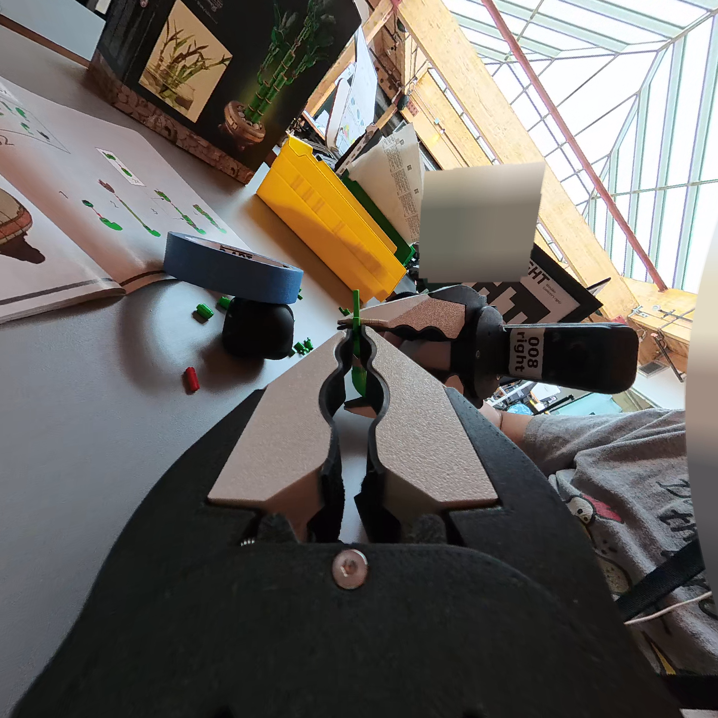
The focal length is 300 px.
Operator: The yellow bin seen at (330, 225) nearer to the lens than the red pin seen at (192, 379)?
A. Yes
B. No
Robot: B
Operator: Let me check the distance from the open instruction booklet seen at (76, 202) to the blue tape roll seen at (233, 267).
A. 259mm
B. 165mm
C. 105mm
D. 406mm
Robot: C
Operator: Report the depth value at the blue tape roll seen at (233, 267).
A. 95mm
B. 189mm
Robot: B
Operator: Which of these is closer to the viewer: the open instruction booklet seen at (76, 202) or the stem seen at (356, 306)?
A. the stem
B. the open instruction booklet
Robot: A
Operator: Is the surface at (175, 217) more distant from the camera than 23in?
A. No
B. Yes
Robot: A
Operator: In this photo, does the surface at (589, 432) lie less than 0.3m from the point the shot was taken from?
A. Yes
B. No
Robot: B
